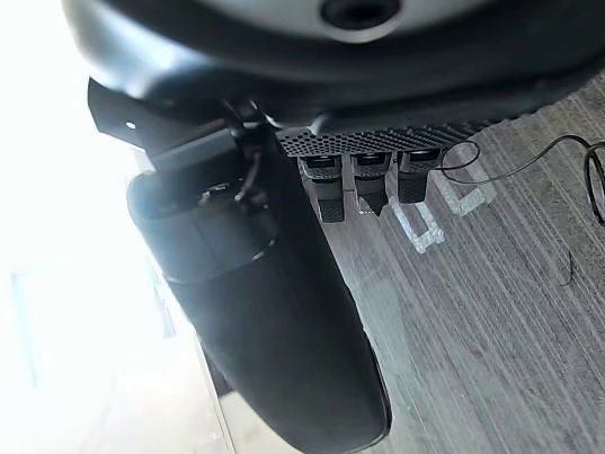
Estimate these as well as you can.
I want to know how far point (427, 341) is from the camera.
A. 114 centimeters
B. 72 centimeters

A. 114 centimeters

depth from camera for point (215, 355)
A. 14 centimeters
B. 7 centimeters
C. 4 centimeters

B. 7 centimeters

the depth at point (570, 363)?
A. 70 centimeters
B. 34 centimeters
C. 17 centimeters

A. 70 centimeters

